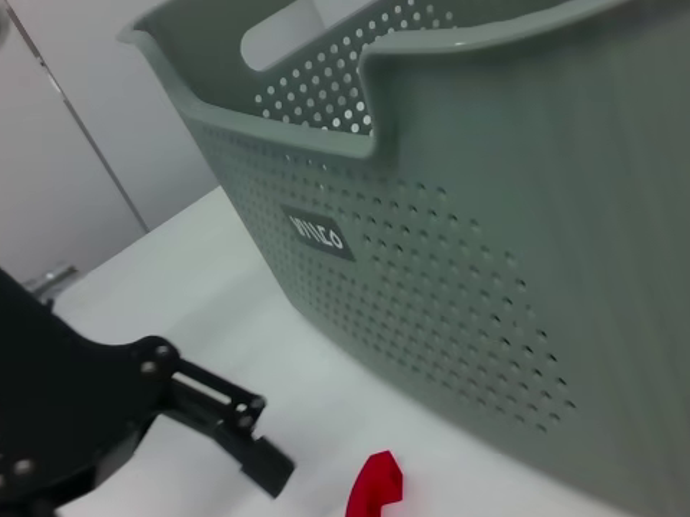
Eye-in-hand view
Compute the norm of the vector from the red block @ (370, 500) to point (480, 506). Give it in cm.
4.6
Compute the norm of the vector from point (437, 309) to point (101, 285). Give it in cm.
45.7
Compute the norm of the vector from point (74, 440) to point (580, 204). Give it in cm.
19.4
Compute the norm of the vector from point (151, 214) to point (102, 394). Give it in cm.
53.7
